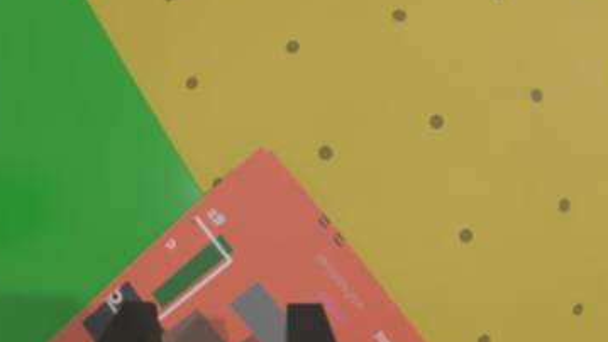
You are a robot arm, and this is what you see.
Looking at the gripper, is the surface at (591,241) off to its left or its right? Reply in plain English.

To reach the surface at (591,241), the hand has to go right.

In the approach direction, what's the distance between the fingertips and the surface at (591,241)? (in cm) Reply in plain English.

The remaining forward travel before the fingers are even with the surface at (591,241) is 3.2cm.

